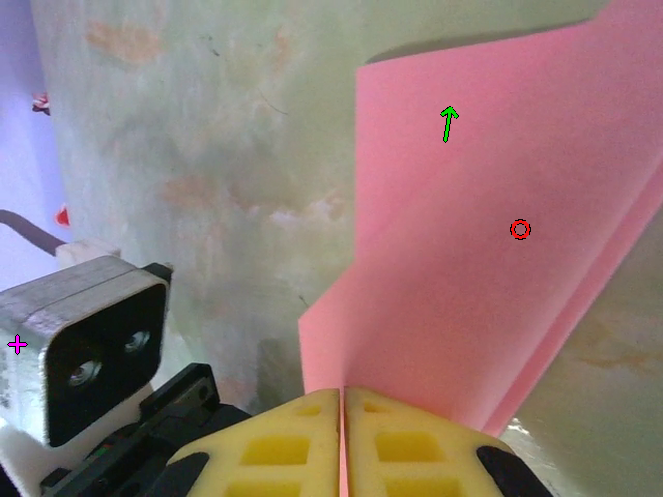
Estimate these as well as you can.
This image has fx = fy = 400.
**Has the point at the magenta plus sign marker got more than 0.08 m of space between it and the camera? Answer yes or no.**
Yes

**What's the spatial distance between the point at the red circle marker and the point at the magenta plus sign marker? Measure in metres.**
0.120

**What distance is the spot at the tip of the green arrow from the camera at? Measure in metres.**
0.090

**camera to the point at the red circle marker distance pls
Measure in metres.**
0.081

